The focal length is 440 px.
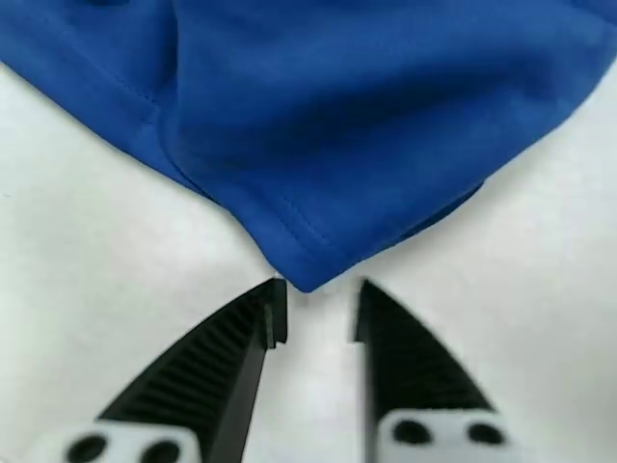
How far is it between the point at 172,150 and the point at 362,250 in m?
0.075

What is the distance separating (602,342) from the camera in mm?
154

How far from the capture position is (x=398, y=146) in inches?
5.74

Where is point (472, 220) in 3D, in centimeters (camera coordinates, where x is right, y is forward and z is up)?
(5.9, 15.0, 0.2)

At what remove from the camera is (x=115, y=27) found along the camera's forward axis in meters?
0.149

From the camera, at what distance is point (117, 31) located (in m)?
0.149

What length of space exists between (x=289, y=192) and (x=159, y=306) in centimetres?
6.8

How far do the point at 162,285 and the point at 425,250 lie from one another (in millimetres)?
98

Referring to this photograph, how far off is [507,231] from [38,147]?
0.168 meters

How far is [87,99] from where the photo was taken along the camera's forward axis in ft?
0.508

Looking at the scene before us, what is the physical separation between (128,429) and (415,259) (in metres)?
0.108

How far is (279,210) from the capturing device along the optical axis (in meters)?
0.154

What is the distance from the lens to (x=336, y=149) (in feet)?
0.488

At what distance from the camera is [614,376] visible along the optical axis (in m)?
0.155

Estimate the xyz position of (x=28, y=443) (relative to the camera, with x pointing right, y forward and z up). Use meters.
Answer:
(-0.117, 0.190, -0.094)

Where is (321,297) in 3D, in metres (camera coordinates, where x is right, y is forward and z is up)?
(0.008, 0.161, -0.026)

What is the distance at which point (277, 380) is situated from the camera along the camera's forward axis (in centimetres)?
17.1

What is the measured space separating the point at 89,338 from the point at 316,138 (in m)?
0.120
